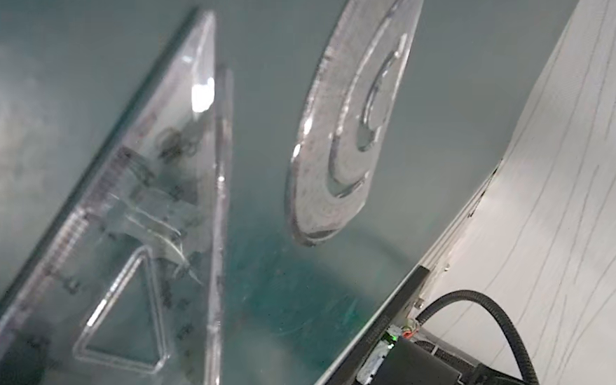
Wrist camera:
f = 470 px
what is the distance from camera to pixel column 615, row 280 minus the distance to pixel column 430, row 116
[cm] Format: JSON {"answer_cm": 37.0}
How far from the camera would you say pixel column 143, row 114 is, in cm? Format: JSON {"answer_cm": 6.7}
is pixel column 411, row 251 further away than 20 centimeters from cam
Format: JSON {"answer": true}
How far does the camera sit from pixel column 104, row 178, in cm? Format: JSON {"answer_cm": 6.4}
Is pixel column 228, row 29 more distant from the camera than 14 centimeters? Format: JSON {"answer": false}
Using depth, how far is pixel column 143, row 114 from pixel column 399, row 119, in cm? Format: JSON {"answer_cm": 12.5}
For this image, determine the depth of pixel column 399, row 119. [cm] Format: JSON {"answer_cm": 18.0}
